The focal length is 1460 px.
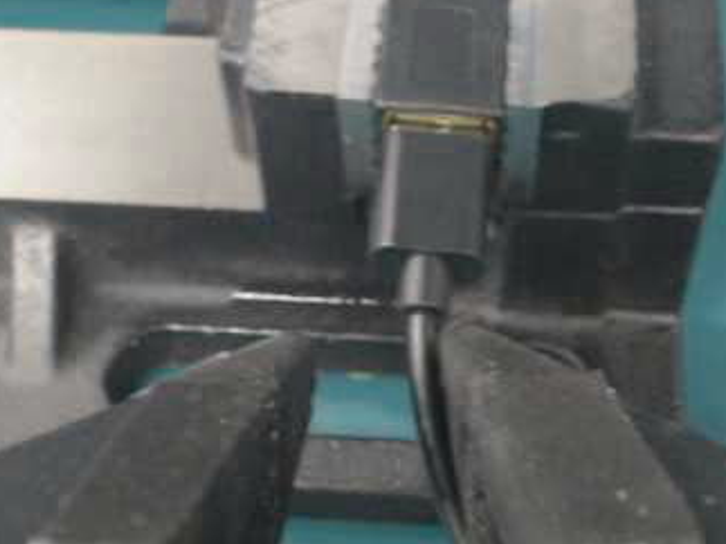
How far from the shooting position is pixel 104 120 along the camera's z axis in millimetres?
215

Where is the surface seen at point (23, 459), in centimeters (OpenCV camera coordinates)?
(-2.4, 1.3, 10.4)

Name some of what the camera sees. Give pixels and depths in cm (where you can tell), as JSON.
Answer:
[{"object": "fixed female connector", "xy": [448, 7], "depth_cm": 19.5}, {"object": "thin USB cable", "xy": [432, 396]}]

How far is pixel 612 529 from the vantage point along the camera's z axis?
3.63 inches

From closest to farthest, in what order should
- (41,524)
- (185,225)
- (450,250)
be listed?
(41,524)
(450,250)
(185,225)

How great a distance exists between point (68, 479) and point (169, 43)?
131 millimetres

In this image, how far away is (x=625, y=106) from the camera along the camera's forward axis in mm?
188

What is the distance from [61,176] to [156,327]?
0.027 metres

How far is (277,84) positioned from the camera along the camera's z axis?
188 millimetres

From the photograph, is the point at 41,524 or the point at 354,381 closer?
the point at 41,524

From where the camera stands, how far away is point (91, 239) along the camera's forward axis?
0.213m

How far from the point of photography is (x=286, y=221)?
20.8cm

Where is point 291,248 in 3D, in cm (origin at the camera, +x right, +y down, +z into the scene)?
(-1.0, -0.3, 21.3)

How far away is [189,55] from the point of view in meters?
0.221

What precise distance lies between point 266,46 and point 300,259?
37 mm

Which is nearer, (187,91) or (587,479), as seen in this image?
(587,479)

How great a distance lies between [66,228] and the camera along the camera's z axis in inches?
8.33

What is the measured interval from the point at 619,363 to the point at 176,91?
77 millimetres
